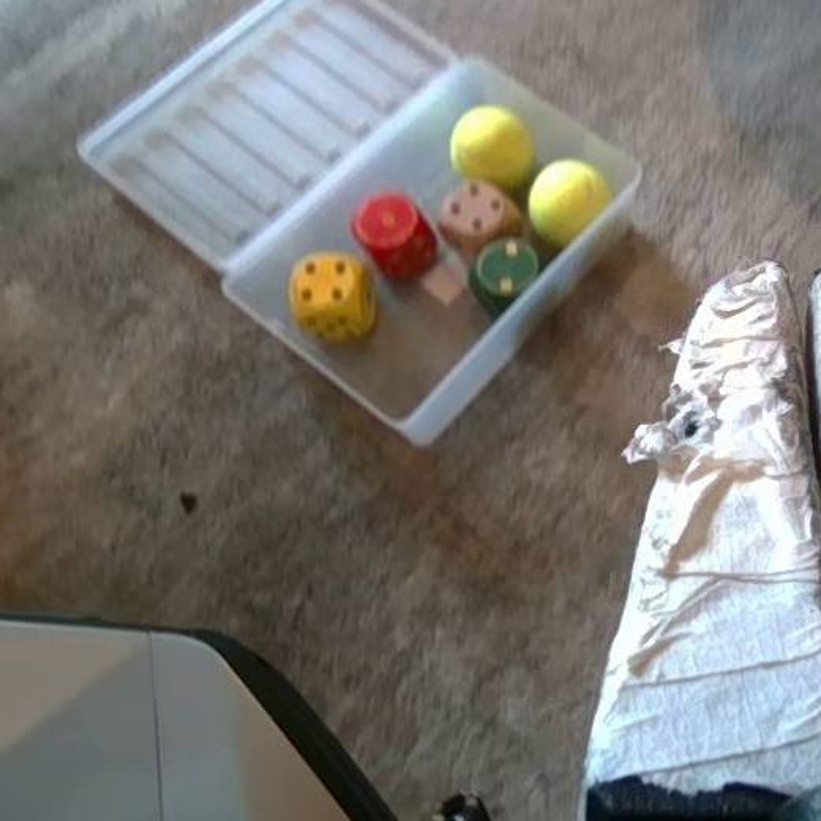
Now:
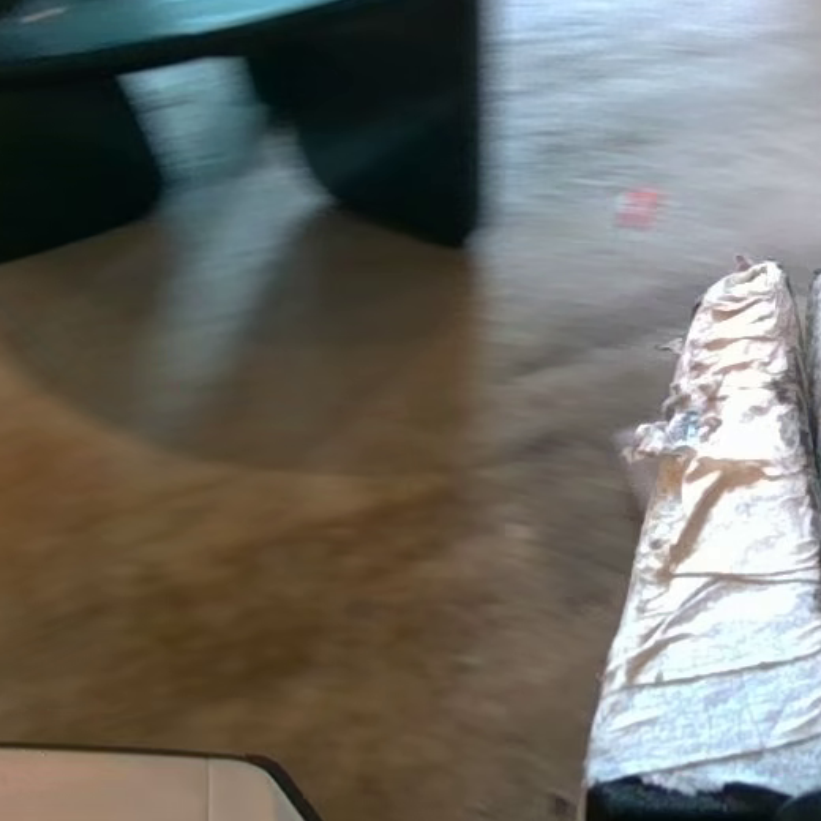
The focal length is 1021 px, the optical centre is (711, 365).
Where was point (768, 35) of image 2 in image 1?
out of view
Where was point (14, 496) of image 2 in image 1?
out of view
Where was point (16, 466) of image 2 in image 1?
out of view
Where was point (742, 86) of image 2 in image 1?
out of view
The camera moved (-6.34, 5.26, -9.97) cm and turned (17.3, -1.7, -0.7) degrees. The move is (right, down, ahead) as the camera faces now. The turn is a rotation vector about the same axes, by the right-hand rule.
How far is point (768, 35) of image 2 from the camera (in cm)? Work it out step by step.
Same point in image 1: out of view, so can't triangulate
Depth by eye ≈ 142.3 cm
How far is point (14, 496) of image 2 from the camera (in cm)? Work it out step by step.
Same point in image 1: out of view, so can't triangulate
Depth by eye ≈ 89.8 cm
